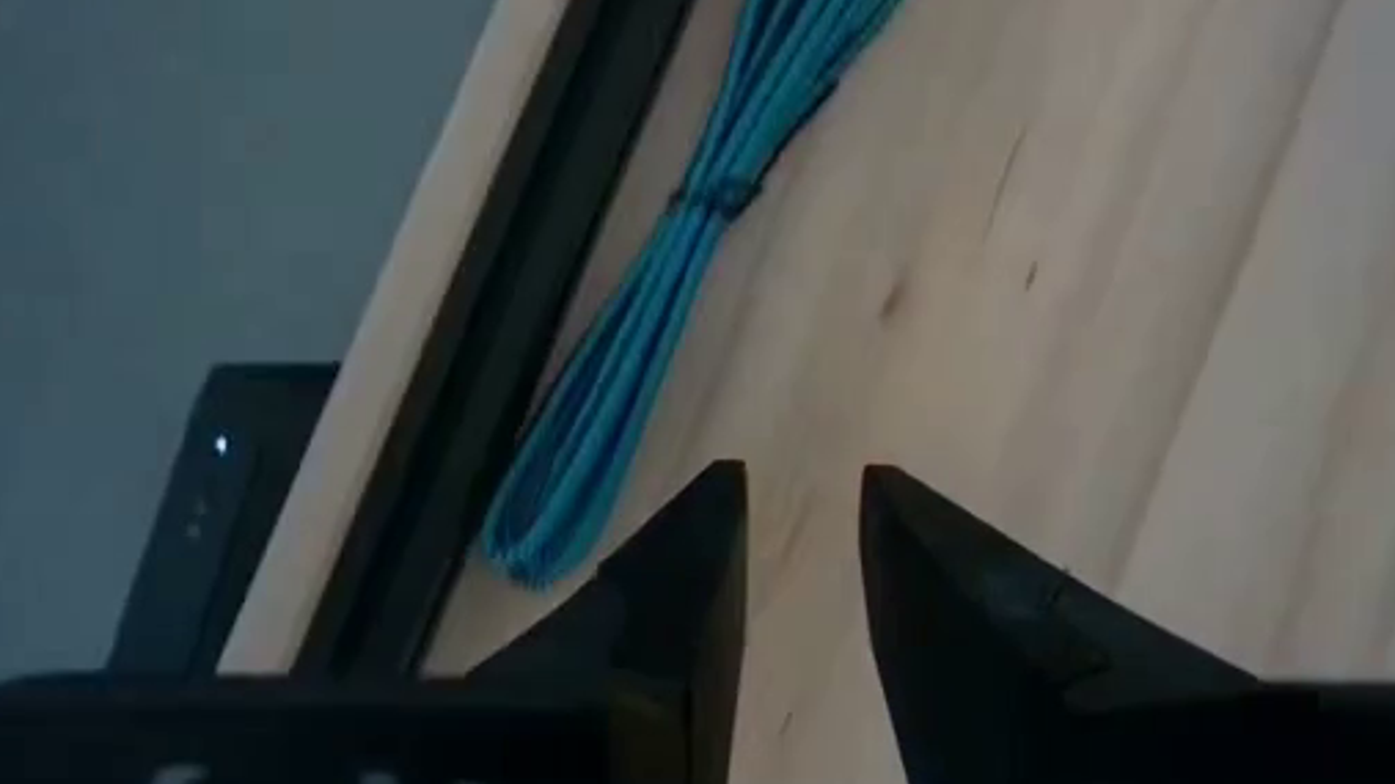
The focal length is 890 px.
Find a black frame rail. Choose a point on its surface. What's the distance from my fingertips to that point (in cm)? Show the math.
Where the fingertips would meet: at (817, 513), depth: about 11.0 cm
Black frame rail: at (524, 268), depth: about 16.9 cm
Forward = object depth - fingertip depth = 16.9 - 11.0 = 5.9 cm
Right of the fingertips: about -5.0 cm
Down from the fingertips: about -3.6 cm
Total distance = sqrt(forward^2 + right^2 + down^2) = sqrt(5.9^2 + (-5.0)^2 + (-3.6)^2) = 8.5 cm
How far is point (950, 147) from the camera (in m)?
0.182
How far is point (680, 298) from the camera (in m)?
0.168
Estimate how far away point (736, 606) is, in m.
0.081
